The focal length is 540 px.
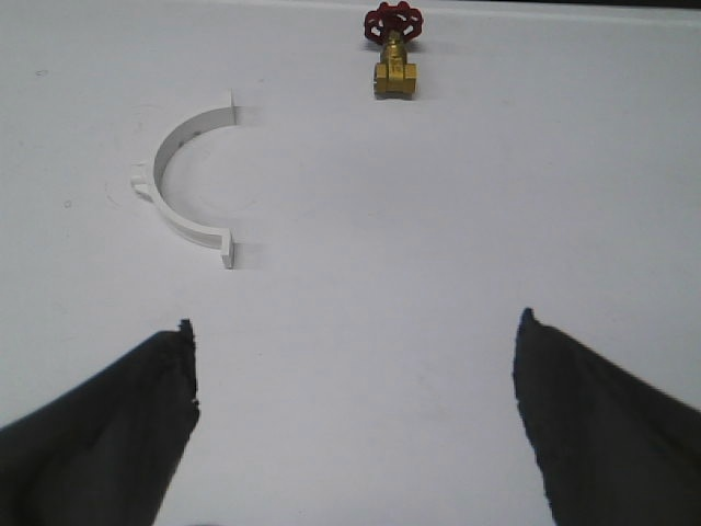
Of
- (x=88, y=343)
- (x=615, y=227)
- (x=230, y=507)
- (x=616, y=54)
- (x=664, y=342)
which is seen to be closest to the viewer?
(x=230, y=507)

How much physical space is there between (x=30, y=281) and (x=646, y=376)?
41.7cm

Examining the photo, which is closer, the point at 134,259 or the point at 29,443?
the point at 29,443

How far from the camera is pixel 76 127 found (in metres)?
0.433

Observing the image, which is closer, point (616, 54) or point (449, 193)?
point (449, 193)

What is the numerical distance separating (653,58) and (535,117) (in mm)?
151

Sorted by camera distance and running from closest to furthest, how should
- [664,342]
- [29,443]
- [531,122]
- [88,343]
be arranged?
1. [29,443]
2. [88,343]
3. [664,342]
4. [531,122]

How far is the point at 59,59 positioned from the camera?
0.468 meters

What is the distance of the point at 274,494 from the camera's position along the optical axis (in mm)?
311

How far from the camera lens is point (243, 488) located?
1.024 ft

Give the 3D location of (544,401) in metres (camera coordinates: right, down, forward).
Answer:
(0.036, 0.030, 0.100)

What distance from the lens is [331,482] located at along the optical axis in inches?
12.44

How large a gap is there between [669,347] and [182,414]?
0.366 metres

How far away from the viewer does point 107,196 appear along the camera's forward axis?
0.403 meters

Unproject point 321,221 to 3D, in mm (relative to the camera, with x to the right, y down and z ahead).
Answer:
(-23, -13, 403)

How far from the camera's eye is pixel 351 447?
1.070 feet

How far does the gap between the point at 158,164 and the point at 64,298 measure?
11.6 centimetres

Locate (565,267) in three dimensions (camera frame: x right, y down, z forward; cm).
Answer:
(15.7, 2.1, 39.5)

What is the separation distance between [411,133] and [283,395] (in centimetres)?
23.7

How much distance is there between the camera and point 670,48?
522mm

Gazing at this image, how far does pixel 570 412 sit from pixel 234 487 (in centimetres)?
26.9

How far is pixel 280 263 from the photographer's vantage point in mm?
384
